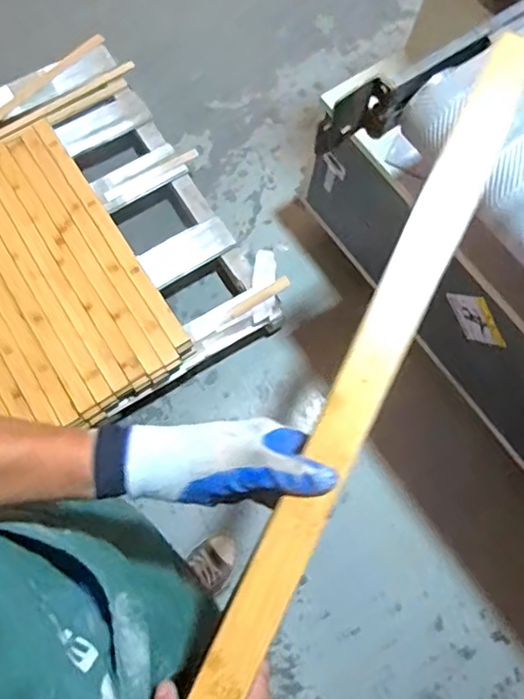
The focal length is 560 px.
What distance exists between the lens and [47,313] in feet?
4.414

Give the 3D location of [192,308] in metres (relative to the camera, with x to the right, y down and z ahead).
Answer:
(-0.191, -0.118, 1.541)

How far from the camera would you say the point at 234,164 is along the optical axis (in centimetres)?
168.2

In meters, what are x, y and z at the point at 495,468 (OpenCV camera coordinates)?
(0.635, 0.317, 1.570)

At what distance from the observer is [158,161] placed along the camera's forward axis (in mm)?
1553

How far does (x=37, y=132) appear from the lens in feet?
4.977

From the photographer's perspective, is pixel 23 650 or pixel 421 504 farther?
pixel 421 504

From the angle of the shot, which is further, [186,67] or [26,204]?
[186,67]

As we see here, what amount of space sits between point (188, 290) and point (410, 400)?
717 mm

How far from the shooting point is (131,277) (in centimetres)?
136.0

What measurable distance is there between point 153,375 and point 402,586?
77.0 cm

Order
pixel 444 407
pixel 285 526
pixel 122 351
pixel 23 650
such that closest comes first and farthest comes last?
pixel 23 650
pixel 285 526
pixel 122 351
pixel 444 407

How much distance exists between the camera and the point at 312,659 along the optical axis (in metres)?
1.345

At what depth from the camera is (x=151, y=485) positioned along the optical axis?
46.7 cm

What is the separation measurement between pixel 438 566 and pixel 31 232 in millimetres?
1289

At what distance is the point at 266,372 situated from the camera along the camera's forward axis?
4.943 feet

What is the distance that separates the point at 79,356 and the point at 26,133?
728 mm

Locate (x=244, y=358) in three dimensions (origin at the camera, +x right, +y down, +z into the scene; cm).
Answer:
(-4.8, 2.0, 151.6)

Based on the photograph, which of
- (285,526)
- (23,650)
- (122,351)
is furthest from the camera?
(122,351)

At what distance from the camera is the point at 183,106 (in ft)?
5.642

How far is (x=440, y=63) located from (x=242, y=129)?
1110 millimetres

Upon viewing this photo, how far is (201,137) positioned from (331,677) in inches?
58.61

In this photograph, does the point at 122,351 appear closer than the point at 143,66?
Yes
